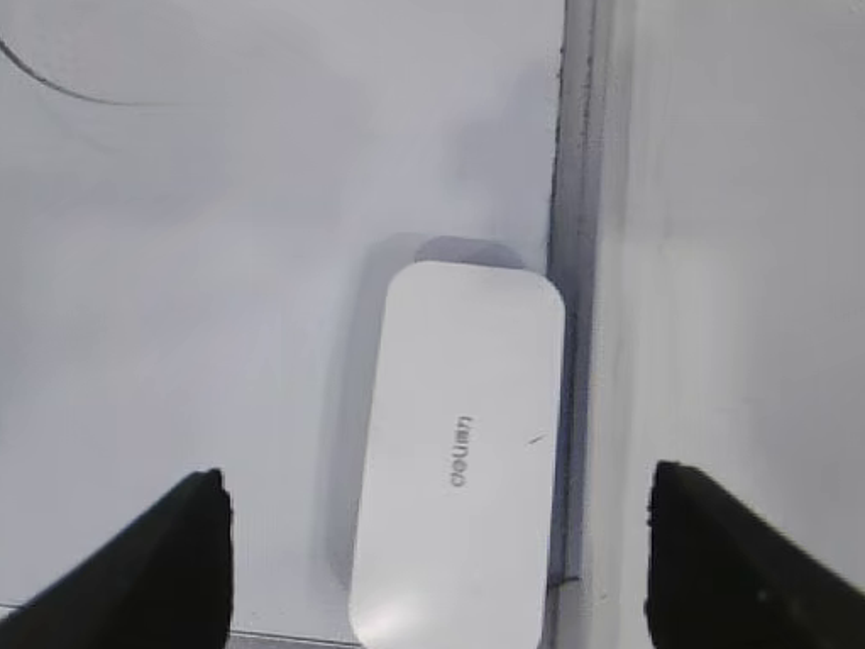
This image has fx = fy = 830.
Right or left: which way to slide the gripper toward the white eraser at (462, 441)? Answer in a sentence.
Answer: To reach the white eraser at (462, 441), the hand has to go right.
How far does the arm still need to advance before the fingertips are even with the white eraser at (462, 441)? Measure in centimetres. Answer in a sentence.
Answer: The remaining forward travel before the fingers are even with the white eraser at (462, 441) is 13.0 cm.
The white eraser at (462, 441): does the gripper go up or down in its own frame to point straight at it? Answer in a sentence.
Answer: To aim directly at the white eraser at (462, 441), the end effector must shift, in its own frame, down.
